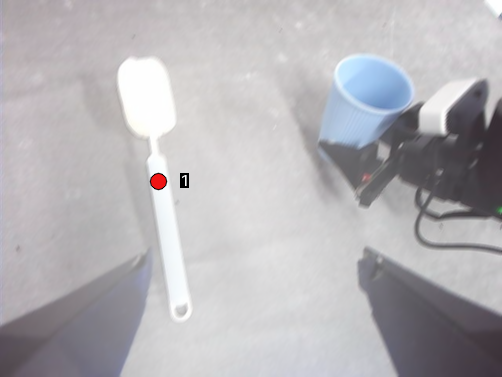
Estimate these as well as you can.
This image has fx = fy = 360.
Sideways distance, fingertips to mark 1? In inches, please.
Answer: left by 4.0
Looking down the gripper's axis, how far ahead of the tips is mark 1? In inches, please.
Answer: 9.2
